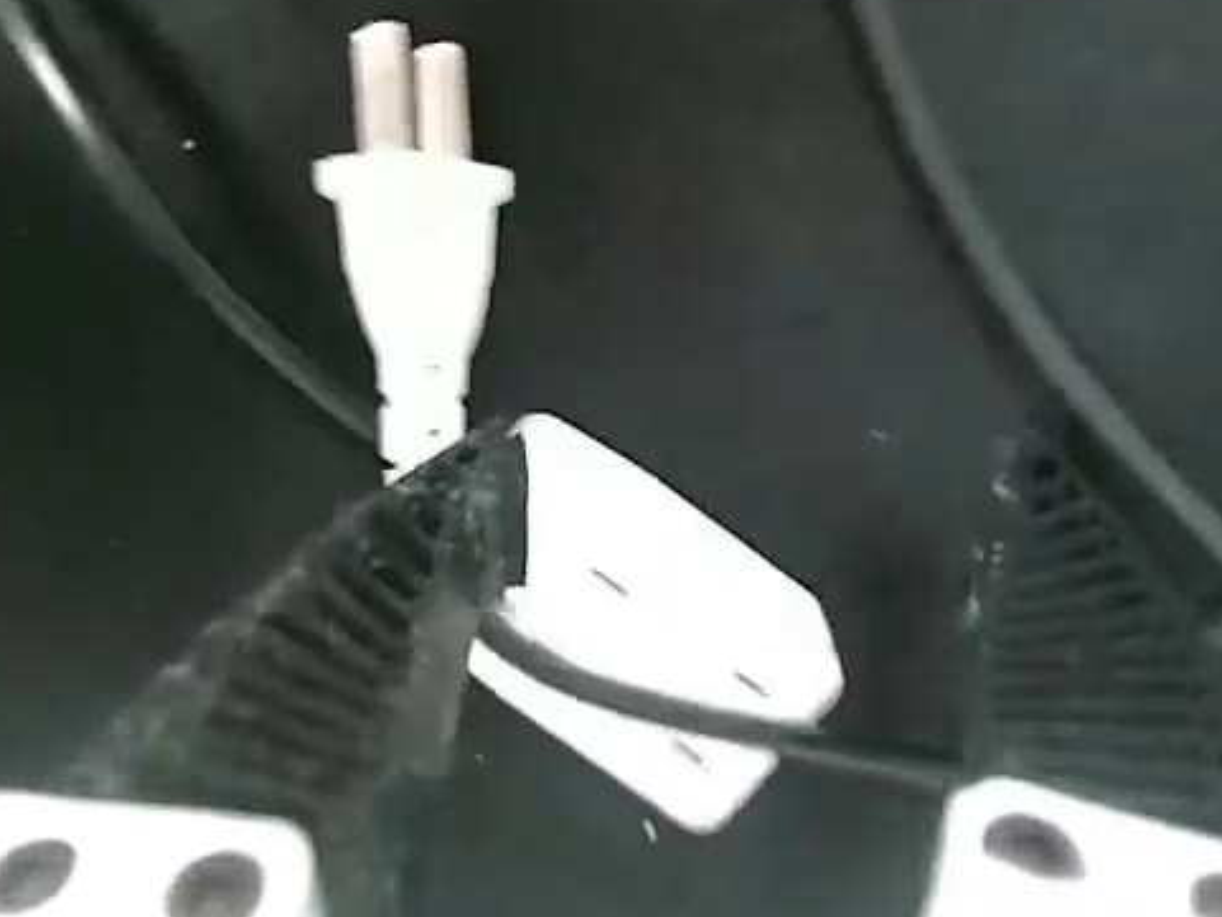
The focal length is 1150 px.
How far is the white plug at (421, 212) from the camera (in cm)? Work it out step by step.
Real span ~ 5.1 cm
Edges: (375, 23), (467, 395)
Apparent span = sqrt((467 - 375)**2 + (395 - 23)**2) = 383 px
Distance from the camera = focal length * real span / apparent span = 1150 * 5.1 / 383 = 15.3 cm
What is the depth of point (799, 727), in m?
0.168
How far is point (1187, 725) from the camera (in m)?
0.088
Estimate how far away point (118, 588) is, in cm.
16.4
